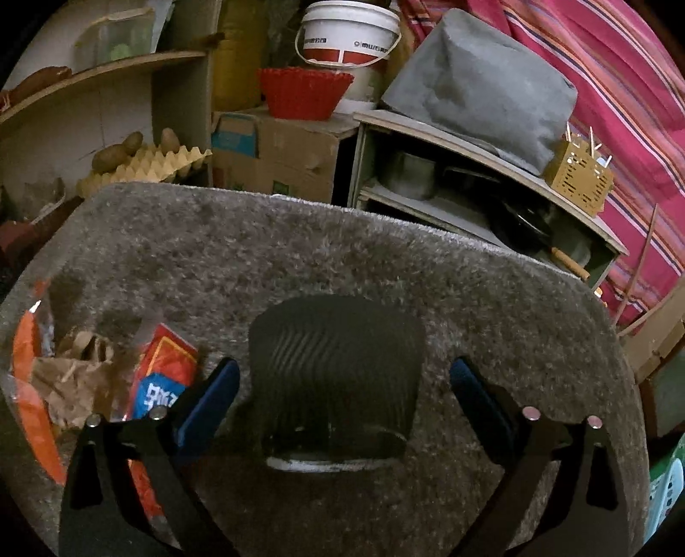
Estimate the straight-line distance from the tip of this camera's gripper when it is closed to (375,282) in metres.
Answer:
0.074

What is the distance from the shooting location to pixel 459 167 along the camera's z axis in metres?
0.618

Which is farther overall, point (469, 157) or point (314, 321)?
point (469, 157)

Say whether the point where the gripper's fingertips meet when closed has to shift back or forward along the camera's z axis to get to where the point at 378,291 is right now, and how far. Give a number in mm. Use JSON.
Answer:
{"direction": "forward", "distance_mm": 57}

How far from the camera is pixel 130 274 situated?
0.512 ft

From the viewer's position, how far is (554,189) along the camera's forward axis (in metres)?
0.443

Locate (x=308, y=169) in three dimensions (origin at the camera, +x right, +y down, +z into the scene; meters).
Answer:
(-0.068, -0.221, 0.483)

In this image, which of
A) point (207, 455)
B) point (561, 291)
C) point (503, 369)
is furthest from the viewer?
point (561, 291)

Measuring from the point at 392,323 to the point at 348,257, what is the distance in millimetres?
93

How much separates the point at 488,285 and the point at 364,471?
18.5cm

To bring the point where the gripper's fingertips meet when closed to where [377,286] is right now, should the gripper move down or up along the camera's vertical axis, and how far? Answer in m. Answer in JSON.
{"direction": "up", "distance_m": 0.033}

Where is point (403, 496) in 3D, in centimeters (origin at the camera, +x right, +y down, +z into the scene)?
(2.9, 10.5, 9.5)

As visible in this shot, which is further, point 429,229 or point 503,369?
point 429,229

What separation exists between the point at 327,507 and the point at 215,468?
2.21 inches

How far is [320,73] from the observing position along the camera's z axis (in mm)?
434

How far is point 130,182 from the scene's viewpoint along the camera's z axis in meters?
0.238

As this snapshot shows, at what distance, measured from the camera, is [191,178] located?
1.750 feet

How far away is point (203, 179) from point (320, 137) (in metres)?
0.347

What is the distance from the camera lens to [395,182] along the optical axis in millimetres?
660

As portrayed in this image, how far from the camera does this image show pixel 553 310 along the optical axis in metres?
0.204

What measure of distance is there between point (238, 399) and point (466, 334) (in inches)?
6.08

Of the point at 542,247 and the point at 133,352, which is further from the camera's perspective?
the point at 542,247

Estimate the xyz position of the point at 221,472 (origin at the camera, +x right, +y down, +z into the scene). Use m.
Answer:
(-0.058, 0.091, 0.091)

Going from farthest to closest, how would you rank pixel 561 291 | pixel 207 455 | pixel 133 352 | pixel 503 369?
1. pixel 561 291
2. pixel 503 369
3. pixel 133 352
4. pixel 207 455

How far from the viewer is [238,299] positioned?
16.4 cm

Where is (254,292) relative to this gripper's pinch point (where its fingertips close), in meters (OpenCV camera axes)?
(-0.061, -0.029, 0.040)

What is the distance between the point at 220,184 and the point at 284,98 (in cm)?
27.7
